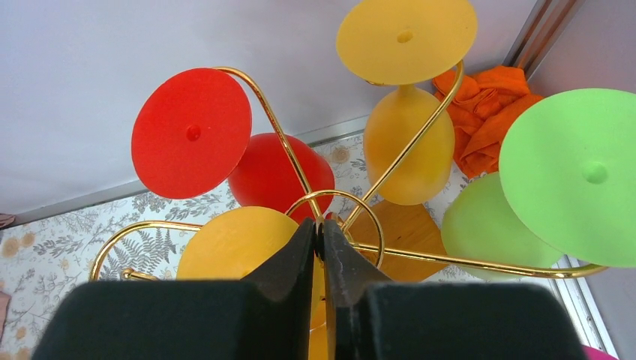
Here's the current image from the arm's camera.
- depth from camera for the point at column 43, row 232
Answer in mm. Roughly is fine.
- 604 millimeters
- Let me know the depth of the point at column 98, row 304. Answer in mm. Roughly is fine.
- 32 millimeters
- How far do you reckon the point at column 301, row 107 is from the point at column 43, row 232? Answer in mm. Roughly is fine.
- 550 millimeters
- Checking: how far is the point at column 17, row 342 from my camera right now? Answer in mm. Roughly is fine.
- 558 millimeters
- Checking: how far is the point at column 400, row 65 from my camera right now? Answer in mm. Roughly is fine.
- 164 millimeters
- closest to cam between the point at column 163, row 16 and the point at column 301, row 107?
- The point at column 163, row 16
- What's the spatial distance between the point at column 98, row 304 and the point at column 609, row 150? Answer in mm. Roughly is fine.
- 186 millimeters
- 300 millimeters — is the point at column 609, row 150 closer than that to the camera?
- Yes
